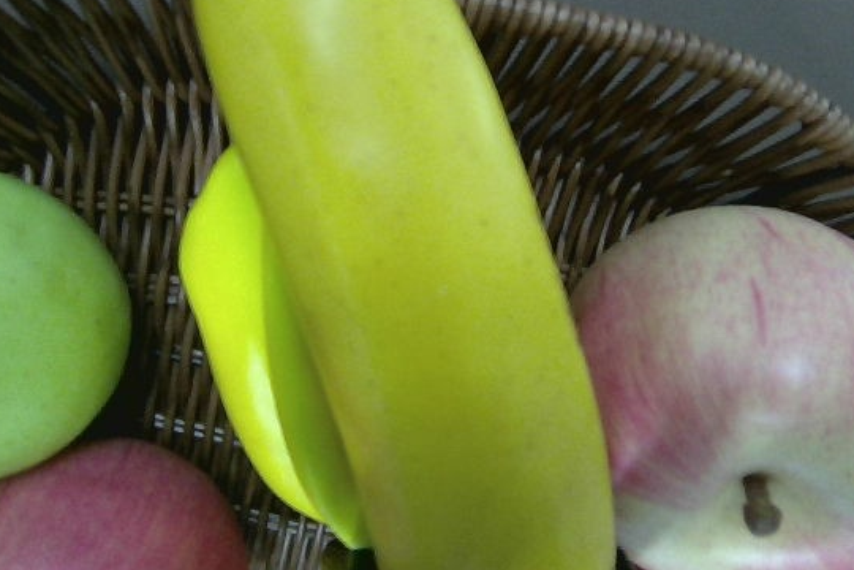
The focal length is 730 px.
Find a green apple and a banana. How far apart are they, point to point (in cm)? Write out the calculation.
Green apple: at (22, 303), depth: about 14.5 cm
Banana: at (370, 135), depth: about 8.5 cm
Gap in the image plane: about 7.9 cm
Depth gap = 14.5 - 8.5 = 6.0 cm
Straight-line distance = sqrt(gap in the image plane^2 + depth gap^2) = sqrt(7.9^2 + 6.0^2) = 9.9 cm
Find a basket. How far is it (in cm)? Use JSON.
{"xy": [62, 79], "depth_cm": 17.6}
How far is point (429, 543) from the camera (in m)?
0.092
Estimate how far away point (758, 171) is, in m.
0.176
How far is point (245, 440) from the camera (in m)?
0.143
